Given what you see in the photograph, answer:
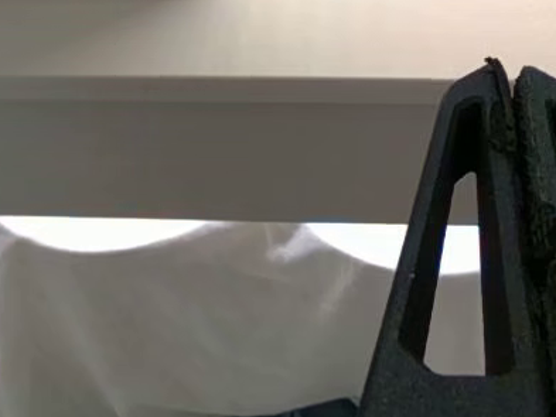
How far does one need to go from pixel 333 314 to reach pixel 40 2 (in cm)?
31.7

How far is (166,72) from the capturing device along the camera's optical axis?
415 mm

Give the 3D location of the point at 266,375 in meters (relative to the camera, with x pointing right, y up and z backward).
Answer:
(-0.006, -0.130, -0.741)

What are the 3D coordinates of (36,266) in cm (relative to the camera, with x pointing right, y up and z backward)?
(-17.5, -4.1, -72.7)

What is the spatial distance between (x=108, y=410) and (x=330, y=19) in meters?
0.47

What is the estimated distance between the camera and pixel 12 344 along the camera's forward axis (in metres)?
0.78

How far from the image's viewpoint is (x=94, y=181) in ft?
1.54

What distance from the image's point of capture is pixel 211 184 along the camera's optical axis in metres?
0.46

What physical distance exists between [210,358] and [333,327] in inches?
4.53

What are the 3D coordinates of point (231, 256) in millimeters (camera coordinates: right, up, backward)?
(-32, -34, -695)

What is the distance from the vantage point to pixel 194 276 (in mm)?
707

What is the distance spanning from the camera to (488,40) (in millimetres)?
405

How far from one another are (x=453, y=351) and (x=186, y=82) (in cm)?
31.3

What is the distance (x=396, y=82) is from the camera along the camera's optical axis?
0.40 m

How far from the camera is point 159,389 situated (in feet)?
2.54

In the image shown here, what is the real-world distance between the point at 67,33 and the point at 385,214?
171 millimetres

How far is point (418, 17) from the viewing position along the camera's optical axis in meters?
0.42

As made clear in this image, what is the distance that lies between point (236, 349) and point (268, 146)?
33.4 cm
